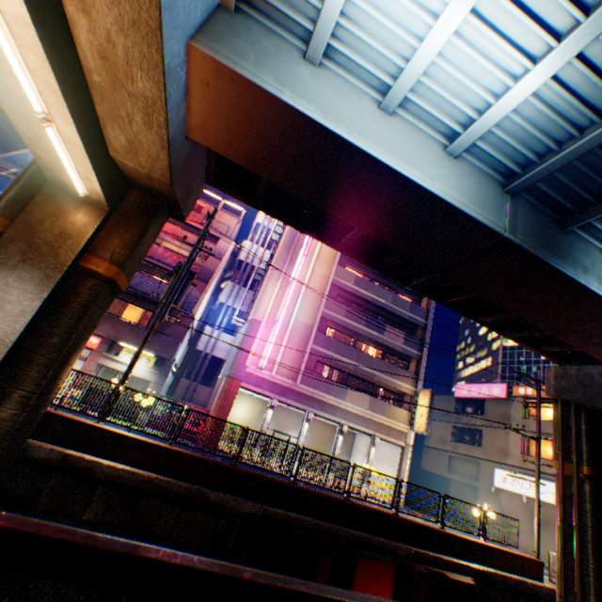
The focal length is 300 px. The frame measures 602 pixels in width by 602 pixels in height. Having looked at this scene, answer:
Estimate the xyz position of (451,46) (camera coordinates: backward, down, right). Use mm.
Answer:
(-5281, -4464, 2649)

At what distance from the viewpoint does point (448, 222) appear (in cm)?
674

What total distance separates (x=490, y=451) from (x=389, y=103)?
3242 centimetres

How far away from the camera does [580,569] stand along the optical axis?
1117cm

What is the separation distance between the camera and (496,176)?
7.04 m

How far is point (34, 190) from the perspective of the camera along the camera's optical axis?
7.86m

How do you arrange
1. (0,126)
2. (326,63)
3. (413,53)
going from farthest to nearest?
(0,126)
(326,63)
(413,53)

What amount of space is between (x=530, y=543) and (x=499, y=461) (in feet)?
19.1

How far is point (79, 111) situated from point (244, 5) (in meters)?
3.63

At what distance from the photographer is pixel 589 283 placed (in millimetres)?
7258

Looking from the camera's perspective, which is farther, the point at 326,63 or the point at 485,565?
the point at 485,565

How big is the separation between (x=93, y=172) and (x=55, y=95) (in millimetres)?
1893

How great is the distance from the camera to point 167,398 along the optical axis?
1966 centimetres

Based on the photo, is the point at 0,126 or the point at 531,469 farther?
the point at 0,126

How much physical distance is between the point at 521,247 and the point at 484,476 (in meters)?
29.4

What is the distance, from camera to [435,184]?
624 centimetres

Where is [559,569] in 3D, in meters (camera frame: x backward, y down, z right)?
(-11.61, 10.36, 9.96)

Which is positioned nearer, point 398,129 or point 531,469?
point 398,129

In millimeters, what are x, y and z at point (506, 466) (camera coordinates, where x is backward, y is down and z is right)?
(-26172, 14354, 17870)

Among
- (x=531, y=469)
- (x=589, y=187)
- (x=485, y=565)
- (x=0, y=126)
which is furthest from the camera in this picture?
(x=0, y=126)

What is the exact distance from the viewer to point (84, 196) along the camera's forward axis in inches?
300

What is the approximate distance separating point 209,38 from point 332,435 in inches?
1211

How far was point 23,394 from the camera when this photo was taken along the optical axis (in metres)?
6.77
